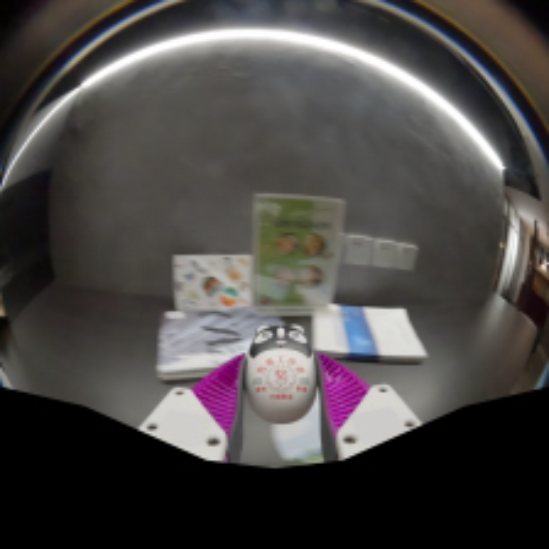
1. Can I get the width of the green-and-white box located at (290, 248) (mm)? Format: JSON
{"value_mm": 218}
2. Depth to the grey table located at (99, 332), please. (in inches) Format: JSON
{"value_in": 15.3}
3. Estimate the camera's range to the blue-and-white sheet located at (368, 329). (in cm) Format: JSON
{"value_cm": 51.1}
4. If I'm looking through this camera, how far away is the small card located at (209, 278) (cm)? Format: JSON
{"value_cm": 56.4}
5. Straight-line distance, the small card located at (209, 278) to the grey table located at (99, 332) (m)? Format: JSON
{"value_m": 0.351}
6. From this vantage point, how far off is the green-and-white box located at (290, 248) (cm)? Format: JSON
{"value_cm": 52.3}
